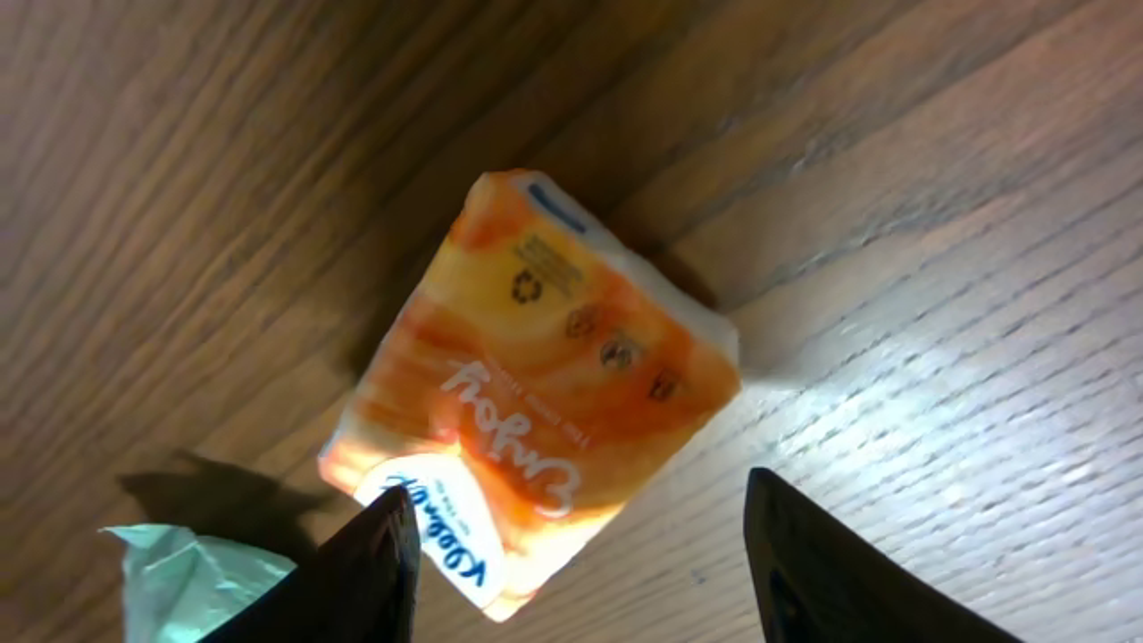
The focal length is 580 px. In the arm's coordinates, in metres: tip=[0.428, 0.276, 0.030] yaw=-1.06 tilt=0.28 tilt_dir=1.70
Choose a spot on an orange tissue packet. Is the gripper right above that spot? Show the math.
Orange tissue packet: at (534, 386)
Spot straight below the gripper: (569, 521)
Gap right in the image ≈ -0.007 m
Gap up in the image ≈ 0.023 m
Image right, in the arm's axes = (cos(yaw), sin(yaw)) = (cos(-1.06), sin(-1.06)) = (0.489, -0.872)
Image up, in the arm's axes = (-sin(yaw), cos(yaw)) = (0.872, 0.489)
Move = gap right · image right + gap up · image up = -0.007 · (0.489, -0.872) + 0.023 · (0.872, 0.489) = (0.017, 0.017) m
New position = tip + move = (0.428, 0.276) + (0.017, 0.017) = (0.445, 0.293) m
Length of the move = √(0.017² + 0.017²) = 0.024 m
Lined up (within 0.02 m)? 0.024 ≥ 0.02, so no
